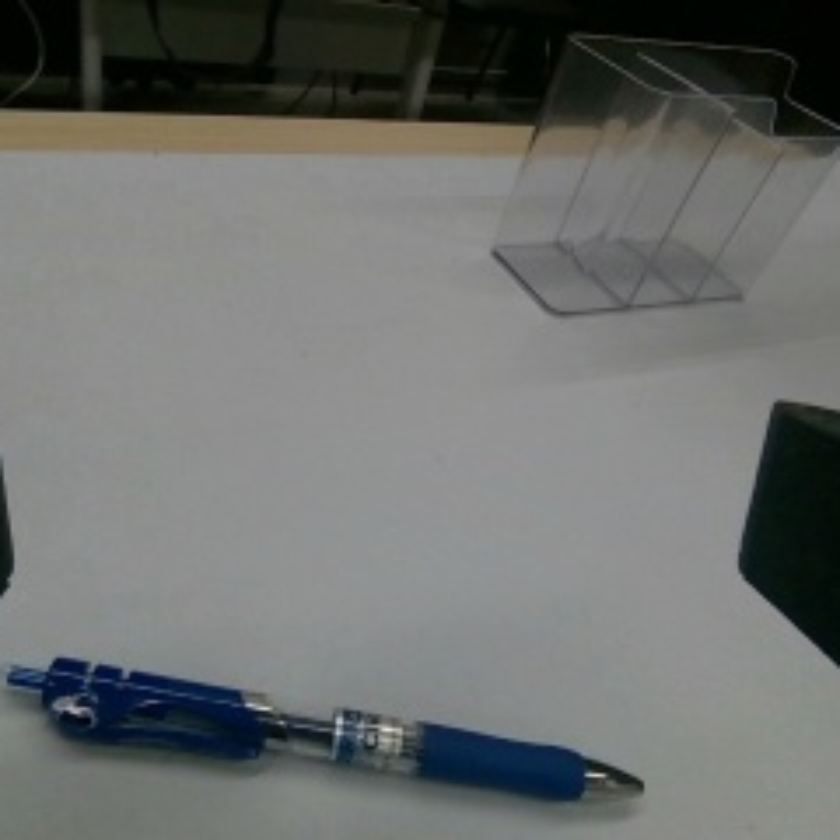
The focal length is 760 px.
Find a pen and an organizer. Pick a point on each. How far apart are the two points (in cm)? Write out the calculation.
Pen: pixel (110, 705), depth ≈ 17.1 cm
Organizer: pixel (677, 162), depth ≈ 30.3 cm
Offset in the image plane ≈ 25.3 cm
Depth offset = 30.3 - 17.1 = 13.2 cm
Distance = √(offset in the image plane² + depth offset²) = √(25.3² + 13.2²) = 28.5 cm
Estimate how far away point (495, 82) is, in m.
2.40
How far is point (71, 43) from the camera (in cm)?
166.0
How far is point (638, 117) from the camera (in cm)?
29.5
